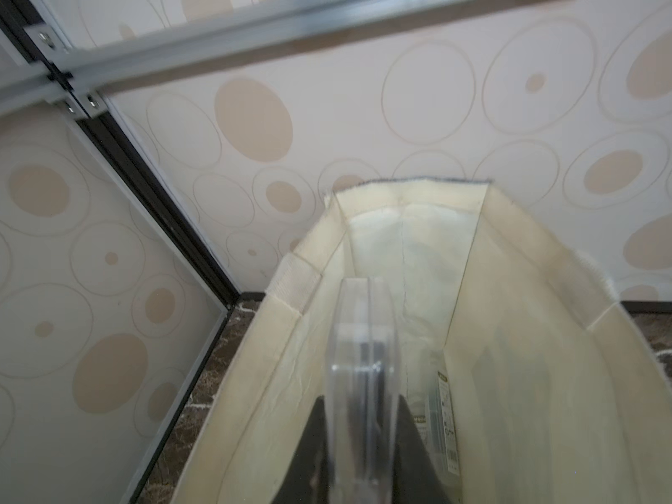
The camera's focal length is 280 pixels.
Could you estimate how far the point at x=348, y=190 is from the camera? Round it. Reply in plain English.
The z-distance from the camera to the point at x=348, y=190 is 0.25 m.
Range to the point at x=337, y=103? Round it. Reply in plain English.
The depth of the point at x=337, y=103 is 0.34 m.
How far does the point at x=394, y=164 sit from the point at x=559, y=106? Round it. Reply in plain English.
The actual distance between the point at x=559, y=106 and the point at x=394, y=164 is close to 0.19 m.
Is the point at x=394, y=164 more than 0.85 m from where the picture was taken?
no
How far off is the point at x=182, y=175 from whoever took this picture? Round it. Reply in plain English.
The point at x=182, y=175 is at a depth of 0.47 m.
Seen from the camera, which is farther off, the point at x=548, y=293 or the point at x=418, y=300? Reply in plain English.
Seen from the camera, of the point at x=548, y=293 and the point at x=418, y=300 the further one is the point at x=418, y=300.
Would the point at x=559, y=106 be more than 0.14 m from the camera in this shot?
yes
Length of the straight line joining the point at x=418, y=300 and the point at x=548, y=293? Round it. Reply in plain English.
The actual distance between the point at x=418, y=300 and the point at x=548, y=293 is close to 0.18 m.
